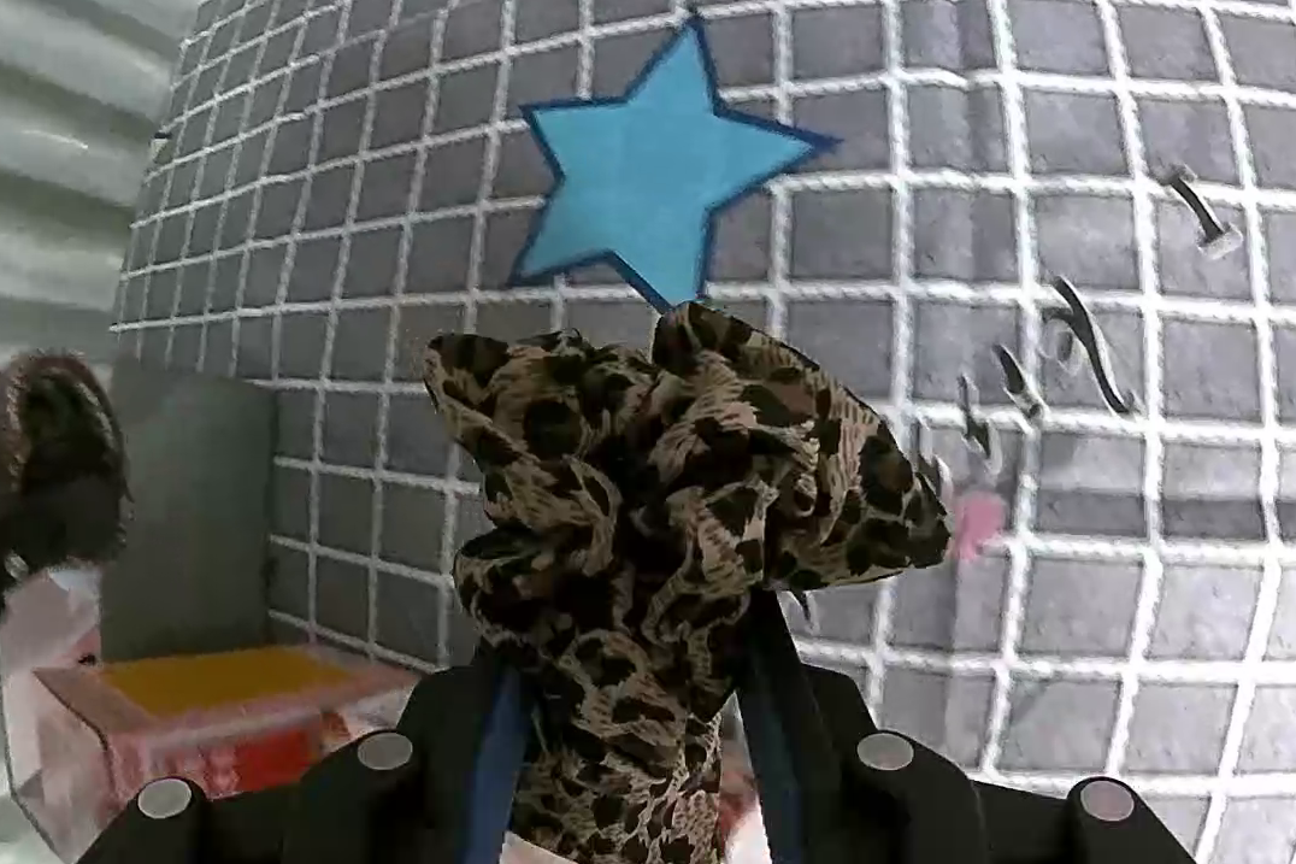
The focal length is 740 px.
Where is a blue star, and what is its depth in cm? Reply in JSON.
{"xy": [651, 163], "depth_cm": 26.6}
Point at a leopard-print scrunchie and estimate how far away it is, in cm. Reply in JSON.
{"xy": [651, 489], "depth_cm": 10.0}
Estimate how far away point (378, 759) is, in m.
0.074
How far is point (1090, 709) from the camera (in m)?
0.182
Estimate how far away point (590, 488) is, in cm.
9.9
